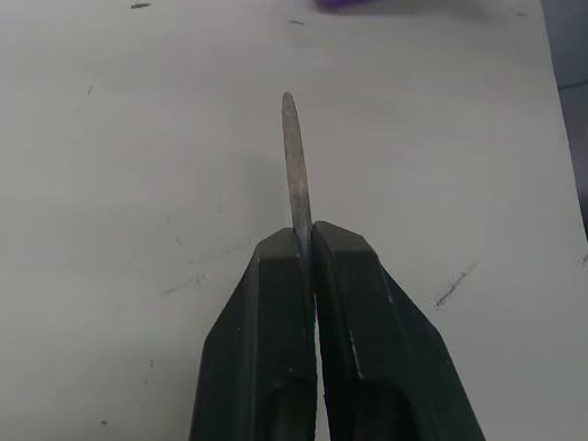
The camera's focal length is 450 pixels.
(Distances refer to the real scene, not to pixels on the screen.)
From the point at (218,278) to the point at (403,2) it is 0.140 m.
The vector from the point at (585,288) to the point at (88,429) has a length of 0.141 m.
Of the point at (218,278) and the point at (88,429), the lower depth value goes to the point at (88,429).
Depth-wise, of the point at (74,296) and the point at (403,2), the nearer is the point at (74,296).
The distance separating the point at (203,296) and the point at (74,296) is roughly 0.035 m.
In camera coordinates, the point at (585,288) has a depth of 0.137 m.
